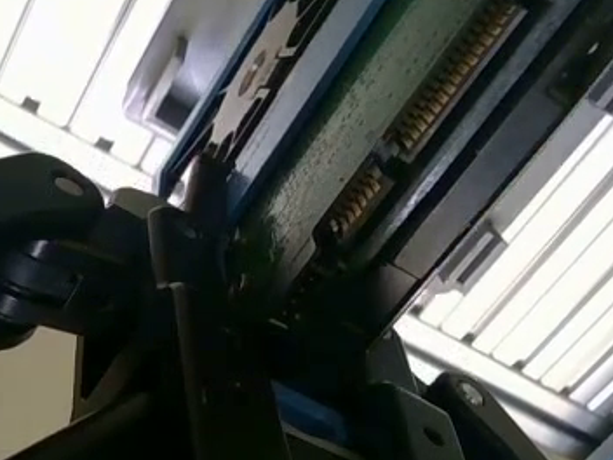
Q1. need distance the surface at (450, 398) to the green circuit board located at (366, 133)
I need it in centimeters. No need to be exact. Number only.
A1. 5

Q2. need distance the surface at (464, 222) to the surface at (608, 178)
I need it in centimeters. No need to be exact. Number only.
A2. 30

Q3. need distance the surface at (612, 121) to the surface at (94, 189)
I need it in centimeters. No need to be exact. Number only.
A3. 31

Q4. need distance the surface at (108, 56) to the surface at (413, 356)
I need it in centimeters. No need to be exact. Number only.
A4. 24

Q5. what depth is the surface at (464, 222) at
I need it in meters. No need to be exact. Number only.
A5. 0.11

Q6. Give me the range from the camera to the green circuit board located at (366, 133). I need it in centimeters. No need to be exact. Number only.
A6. 11

